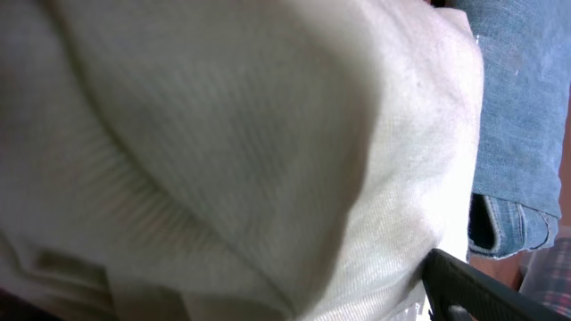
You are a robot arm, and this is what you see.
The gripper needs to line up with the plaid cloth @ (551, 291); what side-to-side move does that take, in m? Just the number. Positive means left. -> -0.31
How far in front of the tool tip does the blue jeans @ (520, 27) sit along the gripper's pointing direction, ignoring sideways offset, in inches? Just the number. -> 5
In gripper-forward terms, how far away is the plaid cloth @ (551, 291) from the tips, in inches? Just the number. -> 6
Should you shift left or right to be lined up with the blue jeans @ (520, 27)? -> right
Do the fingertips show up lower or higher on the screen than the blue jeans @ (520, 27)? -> lower
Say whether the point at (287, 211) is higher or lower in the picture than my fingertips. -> higher
